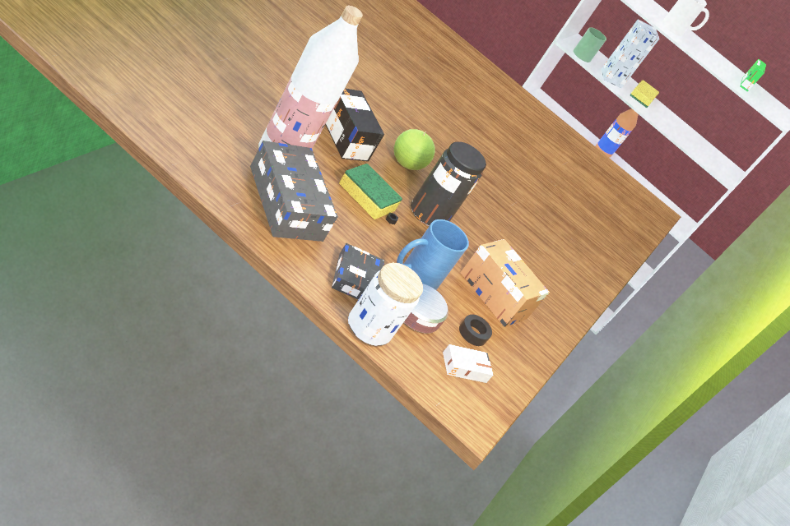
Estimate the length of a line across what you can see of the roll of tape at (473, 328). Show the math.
Actual size ≈ 5.0 cm
Edge pixels: (463, 320), (487, 339)
Size in pixels = √((487 − 463)² + (339 − 320)²) = 31 px
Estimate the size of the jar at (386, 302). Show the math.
Actual size ≈ 13.1 cm
Edge pixels: (362, 339), (409, 269)
Size in pixels = √((409 − 362)² + (339 − 269)²) = 84 px
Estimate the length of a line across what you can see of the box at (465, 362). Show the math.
Actual size ≈ 7.9 cm
Edge pixels: (445, 358), (491, 369)
Size in pixels = √((491 − 445)² + (369 − 358)²) = 47 px
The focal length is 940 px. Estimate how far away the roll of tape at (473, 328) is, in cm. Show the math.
Depth = focal length × actual size / size in pixels = 940 × 5.0 / 31 = 151.6 cm
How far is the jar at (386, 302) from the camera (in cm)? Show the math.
Depth = focal length × actual size / size in pixels = 940 × 13.1 / 84 = 146.6 cm
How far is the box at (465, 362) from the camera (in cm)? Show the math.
Depth = focal length × actual size / size in pixels = 940 × 7.9 / 47 = 158.0 cm
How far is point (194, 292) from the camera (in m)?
2.53
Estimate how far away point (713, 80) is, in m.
3.79
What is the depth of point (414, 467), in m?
2.47
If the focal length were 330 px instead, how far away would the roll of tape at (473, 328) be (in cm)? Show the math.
Depth = focal length × actual size / size in pixels = 330 × 5.0 / 31 = 53.2 cm
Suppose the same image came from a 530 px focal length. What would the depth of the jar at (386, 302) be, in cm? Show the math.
Depth = focal length × actual size / size in pixels = 530 × 13.1 / 84 = 82.7 cm
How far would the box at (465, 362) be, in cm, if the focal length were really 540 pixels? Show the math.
Depth = focal length × actual size / size in pixels = 540 × 7.9 / 47 = 90.8 cm
